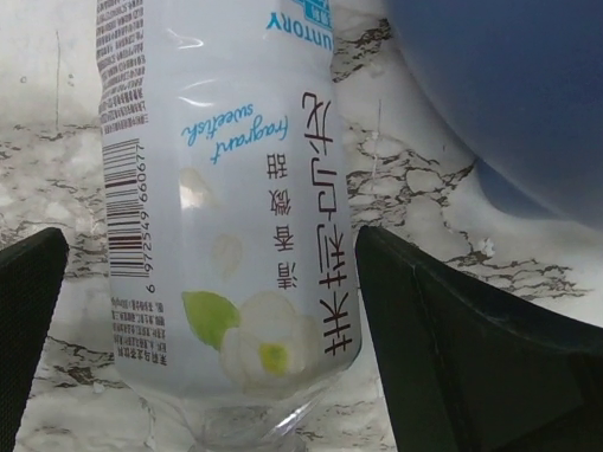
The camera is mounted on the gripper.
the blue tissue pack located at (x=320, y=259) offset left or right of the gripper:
Not in view
